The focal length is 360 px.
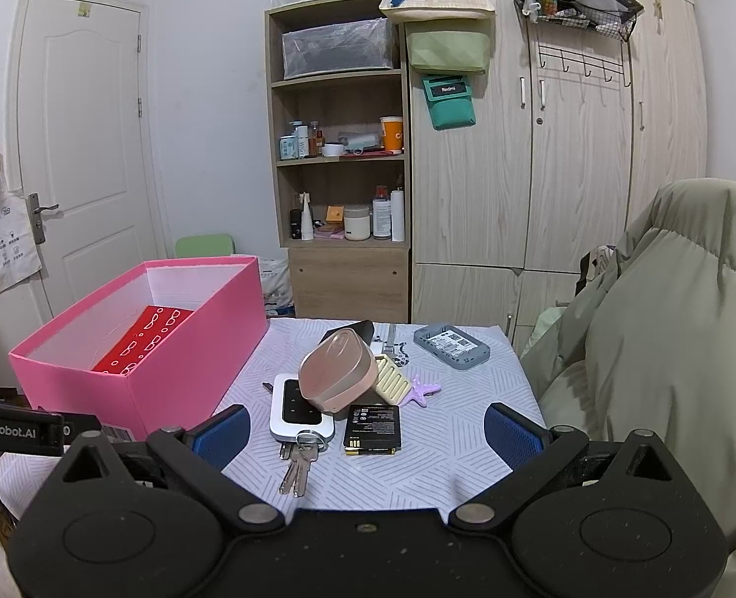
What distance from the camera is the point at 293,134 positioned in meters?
1.277

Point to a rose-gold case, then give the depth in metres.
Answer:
(336,373), 0.310 metres

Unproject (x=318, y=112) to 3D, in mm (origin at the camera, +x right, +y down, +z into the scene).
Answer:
(-199, -773, 1370)

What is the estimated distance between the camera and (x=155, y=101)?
1.527 metres

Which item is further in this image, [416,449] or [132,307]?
[132,307]

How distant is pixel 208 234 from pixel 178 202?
0.847 feet

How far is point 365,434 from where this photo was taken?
293 mm

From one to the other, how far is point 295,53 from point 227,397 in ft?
4.062

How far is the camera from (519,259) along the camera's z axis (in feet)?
3.833

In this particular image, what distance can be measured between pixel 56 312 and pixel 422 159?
60.59 inches

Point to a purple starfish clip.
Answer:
(420,393)

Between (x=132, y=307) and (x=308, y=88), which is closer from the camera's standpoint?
(x=132, y=307)

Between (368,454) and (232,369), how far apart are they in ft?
0.621

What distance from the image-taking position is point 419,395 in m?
0.337

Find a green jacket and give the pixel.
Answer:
[666, 329]

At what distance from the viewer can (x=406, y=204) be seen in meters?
1.233

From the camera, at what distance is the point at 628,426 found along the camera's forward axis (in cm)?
21.9

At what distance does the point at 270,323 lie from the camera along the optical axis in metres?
0.504

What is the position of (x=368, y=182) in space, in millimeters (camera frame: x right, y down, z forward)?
(1, -476, 1451)

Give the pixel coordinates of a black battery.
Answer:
[373,429]

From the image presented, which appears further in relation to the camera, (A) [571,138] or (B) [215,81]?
(B) [215,81]
